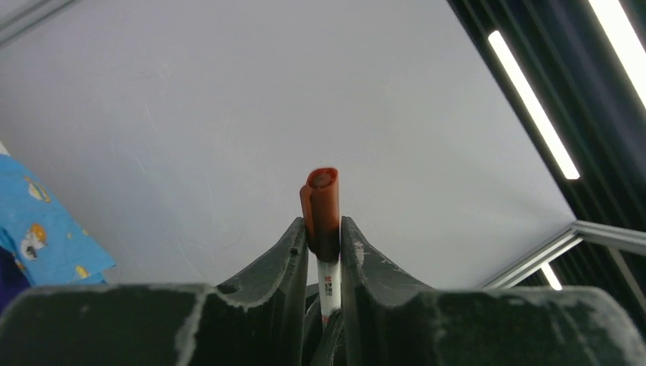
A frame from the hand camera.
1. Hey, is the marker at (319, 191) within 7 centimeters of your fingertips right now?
yes
